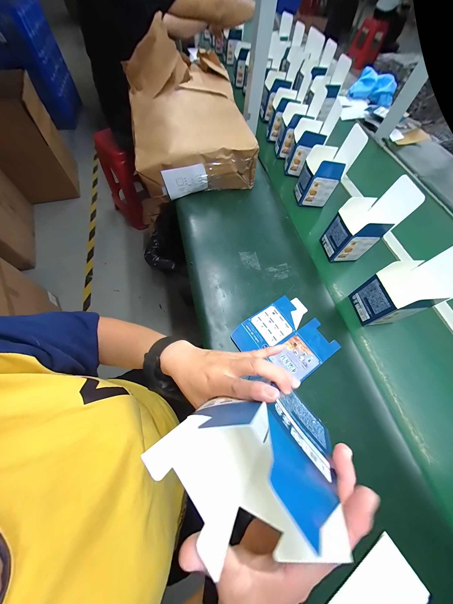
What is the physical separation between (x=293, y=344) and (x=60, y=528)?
1.257 ft

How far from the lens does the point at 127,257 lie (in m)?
1.31

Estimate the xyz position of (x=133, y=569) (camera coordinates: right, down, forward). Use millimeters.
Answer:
(-77, 222, 164)

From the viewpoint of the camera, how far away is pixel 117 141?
3.807ft

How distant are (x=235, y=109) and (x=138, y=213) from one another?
3.179ft

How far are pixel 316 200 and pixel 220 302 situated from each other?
0.43m

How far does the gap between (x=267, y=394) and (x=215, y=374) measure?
2.92 inches

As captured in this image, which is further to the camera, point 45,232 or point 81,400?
point 45,232

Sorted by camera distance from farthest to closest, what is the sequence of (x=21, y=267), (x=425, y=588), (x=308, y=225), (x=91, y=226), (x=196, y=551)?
(x=91, y=226) > (x=21, y=267) > (x=308, y=225) > (x=425, y=588) > (x=196, y=551)

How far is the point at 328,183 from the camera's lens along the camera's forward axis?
1.767 feet

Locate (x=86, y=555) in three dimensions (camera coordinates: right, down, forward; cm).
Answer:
(-10.7, 19.5, 15.2)

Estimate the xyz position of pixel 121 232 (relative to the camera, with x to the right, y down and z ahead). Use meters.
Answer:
(-0.727, -0.481, 1.408)

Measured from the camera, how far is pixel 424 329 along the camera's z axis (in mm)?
493

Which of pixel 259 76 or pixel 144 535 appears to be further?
pixel 259 76

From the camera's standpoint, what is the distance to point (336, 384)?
389 mm

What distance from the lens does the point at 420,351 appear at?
0.50 m

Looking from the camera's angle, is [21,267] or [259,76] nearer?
[259,76]

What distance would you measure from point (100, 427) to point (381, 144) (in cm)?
117.7

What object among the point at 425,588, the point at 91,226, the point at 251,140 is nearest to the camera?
the point at 425,588

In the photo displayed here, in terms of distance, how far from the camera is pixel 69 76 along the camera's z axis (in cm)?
153.2

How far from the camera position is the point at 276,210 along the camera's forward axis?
1.946ft

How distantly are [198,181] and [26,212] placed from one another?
129.8cm

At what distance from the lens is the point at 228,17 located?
761 millimetres
